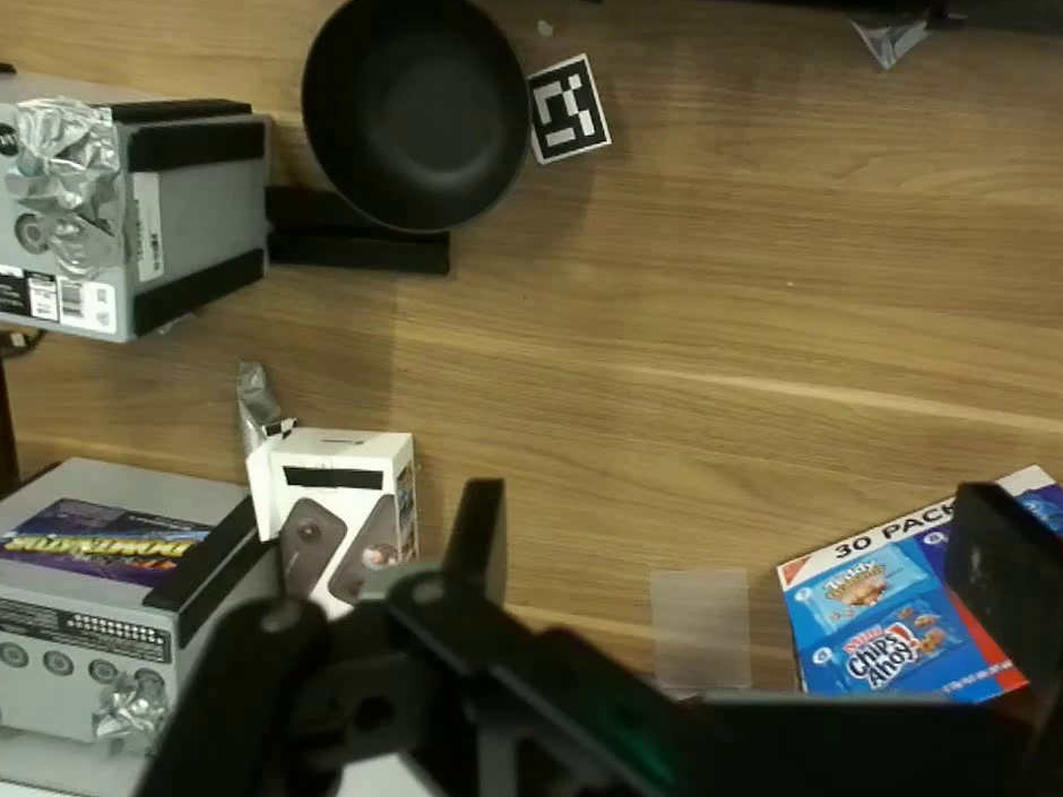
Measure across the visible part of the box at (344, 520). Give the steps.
Actual span ≈ 14.3 cm
Opposite edges: (259, 526), (416, 516)
Span in the image = √((416 − 259)² + (526 − 516)²) = 157 px
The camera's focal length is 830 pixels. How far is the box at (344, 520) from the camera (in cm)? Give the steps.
Distance = focal length × actual span / span in the image = 830 × 14.3 / 157 = 75.6 cm
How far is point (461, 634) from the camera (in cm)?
10.5
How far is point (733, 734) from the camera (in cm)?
7.9
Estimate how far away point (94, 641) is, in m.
0.634
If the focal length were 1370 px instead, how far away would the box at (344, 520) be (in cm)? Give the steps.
Distance = focal length × actual span / span in the image = 1370 × 14.3 / 157 = 124.8 cm
